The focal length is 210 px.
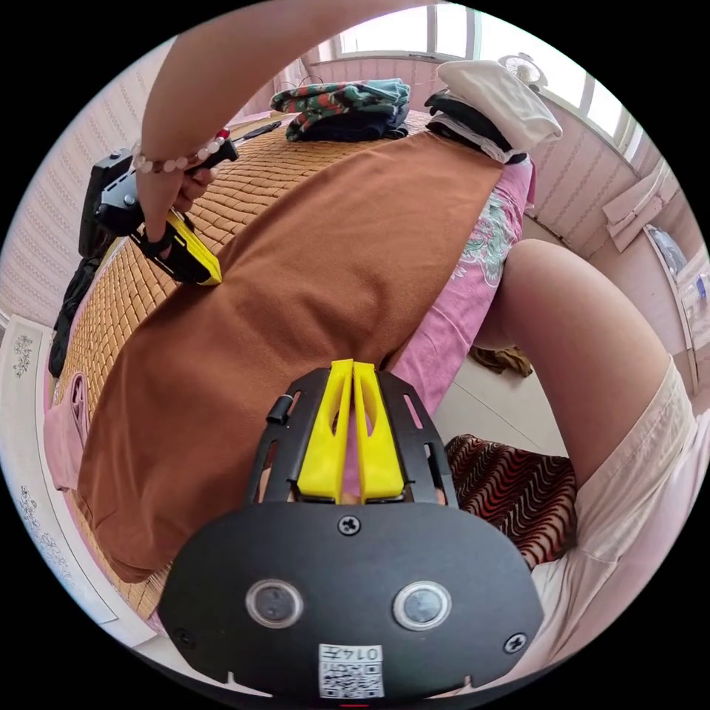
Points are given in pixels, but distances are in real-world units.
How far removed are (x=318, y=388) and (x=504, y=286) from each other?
31.6cm

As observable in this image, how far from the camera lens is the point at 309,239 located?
222 millimetres

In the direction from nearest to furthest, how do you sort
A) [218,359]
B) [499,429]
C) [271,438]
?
[271,438]
[218,359]
[499,429]

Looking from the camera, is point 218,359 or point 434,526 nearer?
point 434,526

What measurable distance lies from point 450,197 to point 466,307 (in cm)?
17.8

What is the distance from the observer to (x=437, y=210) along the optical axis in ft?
0.725

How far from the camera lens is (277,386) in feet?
0.568

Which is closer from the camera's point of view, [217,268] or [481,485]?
[217,268]

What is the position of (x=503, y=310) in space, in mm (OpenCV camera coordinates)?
(230, -82, 278)

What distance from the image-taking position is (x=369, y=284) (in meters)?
0.194

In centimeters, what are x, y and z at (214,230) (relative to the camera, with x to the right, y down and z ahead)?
(-26.1, -23.7, 27.5)

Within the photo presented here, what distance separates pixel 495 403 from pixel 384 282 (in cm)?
72.4

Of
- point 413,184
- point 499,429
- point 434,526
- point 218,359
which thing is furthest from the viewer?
point 499,429

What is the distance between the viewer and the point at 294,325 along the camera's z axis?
19.2 cm

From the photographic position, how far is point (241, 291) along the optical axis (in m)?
0.211

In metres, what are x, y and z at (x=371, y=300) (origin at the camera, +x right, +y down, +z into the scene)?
(0.012, -0.058, 0.190)

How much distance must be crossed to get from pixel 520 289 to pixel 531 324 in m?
0.052

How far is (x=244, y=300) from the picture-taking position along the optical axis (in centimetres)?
20.6

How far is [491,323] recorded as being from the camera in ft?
1.058

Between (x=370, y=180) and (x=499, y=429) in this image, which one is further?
(x=499, y=429)

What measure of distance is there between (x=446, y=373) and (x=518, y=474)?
24.4 centimetres

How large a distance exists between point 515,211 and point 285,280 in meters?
0.445

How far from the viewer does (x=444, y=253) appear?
0.202 m
